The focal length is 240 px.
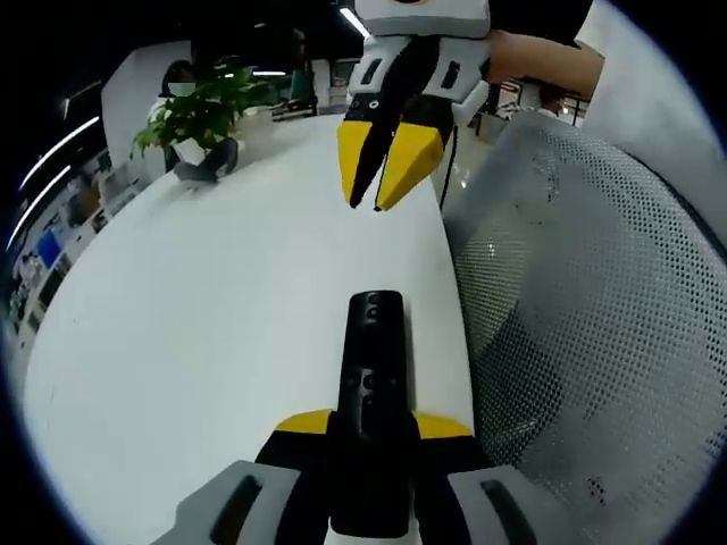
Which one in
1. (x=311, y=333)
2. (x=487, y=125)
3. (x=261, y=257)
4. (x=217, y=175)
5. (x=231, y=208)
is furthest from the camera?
(x=487, y=125)

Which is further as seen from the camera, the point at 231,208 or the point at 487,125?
the point at 487,125

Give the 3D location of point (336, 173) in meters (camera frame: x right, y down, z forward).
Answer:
(-0.066, -0.203, 0.370)

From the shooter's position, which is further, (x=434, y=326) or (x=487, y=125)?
(x=487, y=125)

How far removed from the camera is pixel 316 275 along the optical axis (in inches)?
7.94

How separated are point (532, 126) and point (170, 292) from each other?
397mm

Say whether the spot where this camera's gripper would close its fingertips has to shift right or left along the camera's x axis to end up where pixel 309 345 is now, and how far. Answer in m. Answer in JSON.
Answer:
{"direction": "left", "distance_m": 0.042}

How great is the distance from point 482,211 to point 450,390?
0.578 feet

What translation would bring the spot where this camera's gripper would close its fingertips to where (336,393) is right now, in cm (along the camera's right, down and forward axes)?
(-2.1, 1.0, 1.0)

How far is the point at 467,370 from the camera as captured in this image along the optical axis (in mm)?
141

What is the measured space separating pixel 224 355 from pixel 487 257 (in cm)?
23.7

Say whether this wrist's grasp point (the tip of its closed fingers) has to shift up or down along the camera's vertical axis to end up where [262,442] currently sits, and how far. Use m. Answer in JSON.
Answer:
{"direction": "down", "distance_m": 0.038}

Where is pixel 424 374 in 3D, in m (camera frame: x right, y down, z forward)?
(0.030, 0.050, 0.141)

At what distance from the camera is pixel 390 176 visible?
4.25 inches

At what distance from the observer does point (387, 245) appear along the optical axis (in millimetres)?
227

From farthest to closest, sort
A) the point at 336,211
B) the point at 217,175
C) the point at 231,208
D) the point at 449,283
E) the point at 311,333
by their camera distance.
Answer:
1. the point at 217,175
2. the point at 231,208
3. the point at 336,211
4. the point at 449,283
5. the point at 311,333

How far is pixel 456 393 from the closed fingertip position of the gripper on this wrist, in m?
0.05

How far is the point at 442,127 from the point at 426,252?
133mm

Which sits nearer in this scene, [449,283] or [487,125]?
[449,283]

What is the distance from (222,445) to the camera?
4.10 inches

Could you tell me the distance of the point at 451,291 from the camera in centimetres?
18.7

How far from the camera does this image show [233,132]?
15.78 inches

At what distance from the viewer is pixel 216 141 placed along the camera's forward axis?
399 millimetres

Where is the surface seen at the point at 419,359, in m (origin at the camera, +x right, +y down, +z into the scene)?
(0.028, 0.043, 0.148)

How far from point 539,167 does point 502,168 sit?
4.5 cm

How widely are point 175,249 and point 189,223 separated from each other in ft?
0.24

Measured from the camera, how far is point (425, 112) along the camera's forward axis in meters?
0.09
